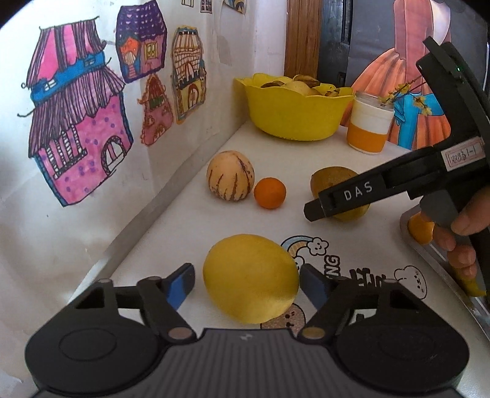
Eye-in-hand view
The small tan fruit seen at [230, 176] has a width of 49 millimeters.
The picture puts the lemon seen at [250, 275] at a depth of 117 millimeters.
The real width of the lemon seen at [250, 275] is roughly 56 millimeters.
